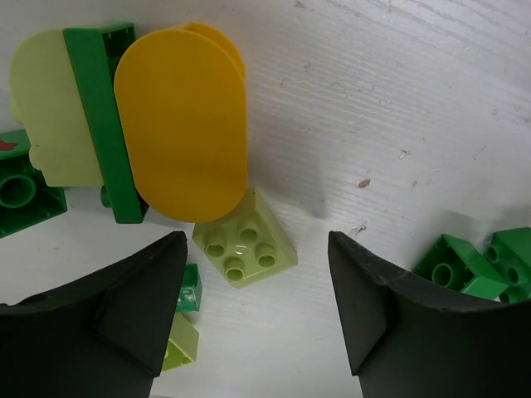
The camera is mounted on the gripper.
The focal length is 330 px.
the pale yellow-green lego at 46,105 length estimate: 0.044 meters
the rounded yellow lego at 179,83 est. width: 0.038 meters
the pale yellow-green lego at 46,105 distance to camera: 0.094 meters
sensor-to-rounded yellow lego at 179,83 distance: 0.092 meters
